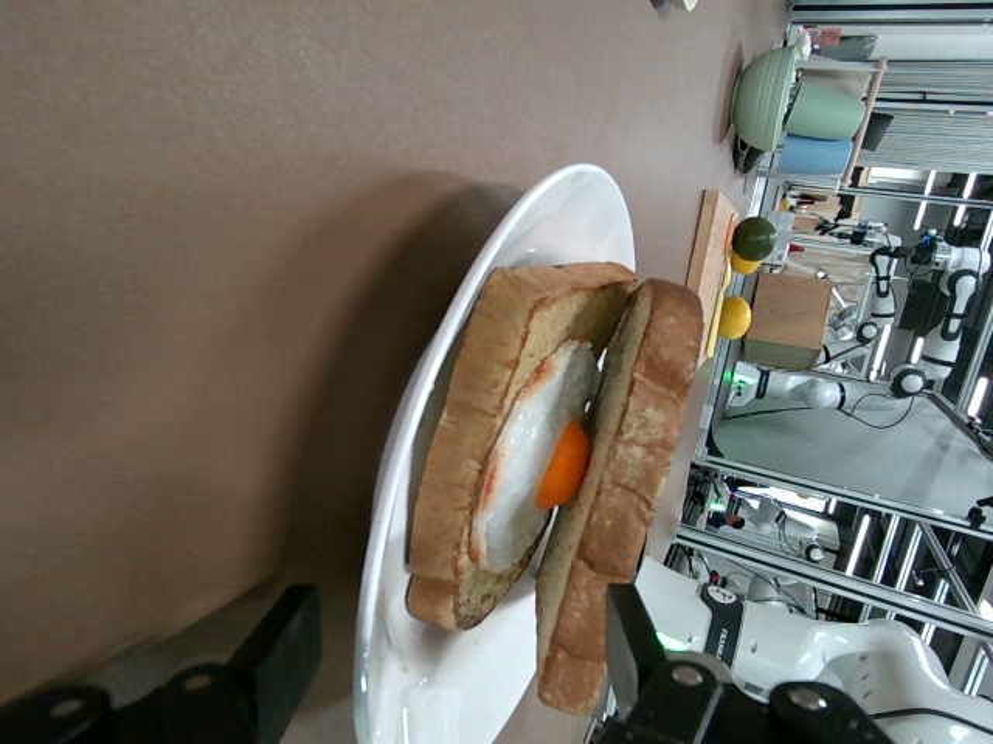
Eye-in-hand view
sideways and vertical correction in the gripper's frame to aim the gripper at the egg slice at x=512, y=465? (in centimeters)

Right 1.4 centimeters / up 3.4 centimeters.

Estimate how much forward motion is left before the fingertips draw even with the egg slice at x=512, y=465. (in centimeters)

Approximately 2.4 centimeters.

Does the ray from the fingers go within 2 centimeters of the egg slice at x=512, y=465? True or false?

False

